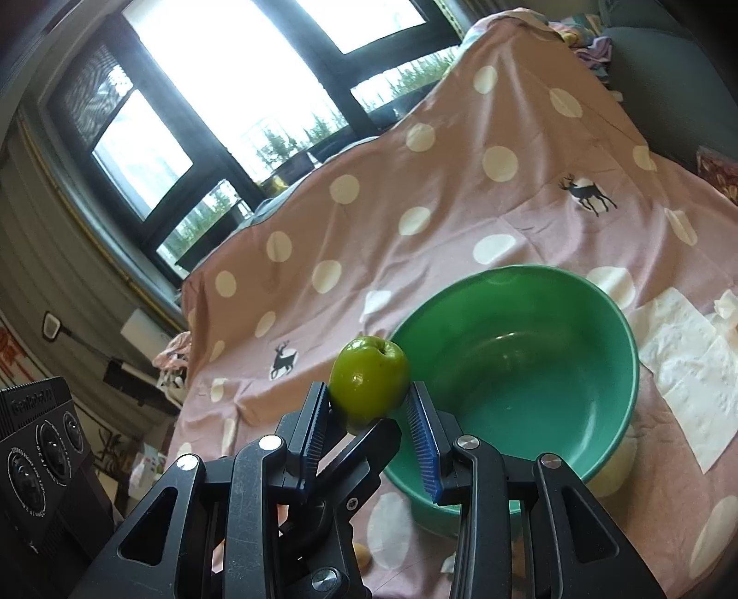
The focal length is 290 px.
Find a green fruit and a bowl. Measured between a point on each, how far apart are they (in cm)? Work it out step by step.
Green fruit: pixel (370, 375), depth ≈ 10.6 cm
Bowl: pixel (529, 354), depth ≈ 22.9 cm
Gap in the image plane ≈ 14.7 cm
Depth gap = 22.9 - 10.6 = 12.3 cm
Distance = √(gap in the image plane² + depth gap²) = √(14.7² + 12.3²) = 19.2 cm
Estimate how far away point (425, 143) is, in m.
0.485
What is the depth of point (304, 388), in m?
0.378
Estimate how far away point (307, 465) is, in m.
0.073
